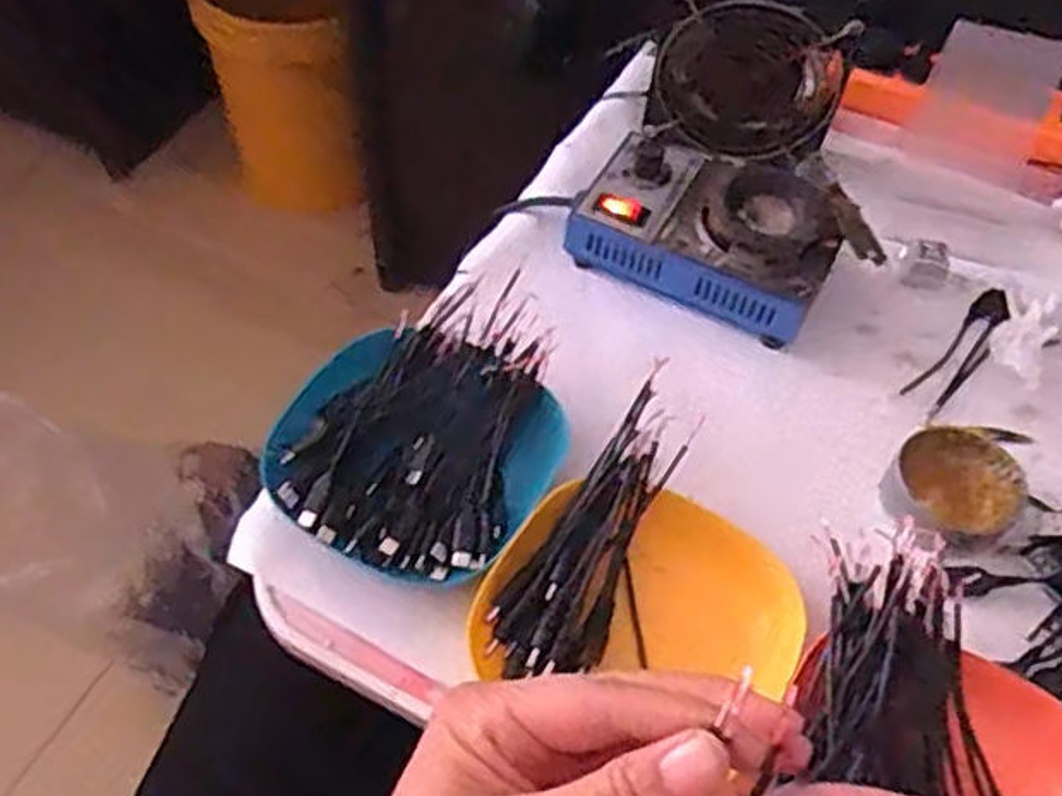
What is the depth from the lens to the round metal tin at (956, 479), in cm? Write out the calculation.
Opposite edges: (878, 487), (1028, 487)
True span parallel to the image plane ≈ 7.8 cm
Span in the image = 1028 - 878 = 150 px
Focal length ≈ 980 px
Distance = focal length * true span / span in the image = 980 * 7.8 / 150 = 51.0 cm
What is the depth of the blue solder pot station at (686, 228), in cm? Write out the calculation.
Opposite edges: (593, 179), (825, 278)
True span parallel to the image plane ≈ 15.2 cm
Span in the image = sqrt((825 - 593)^2 + (278 - 179)^2) = 252 px
Distance = focal length * true span / span in the image = 980 * 15.2 / 252 = 59.1 cm
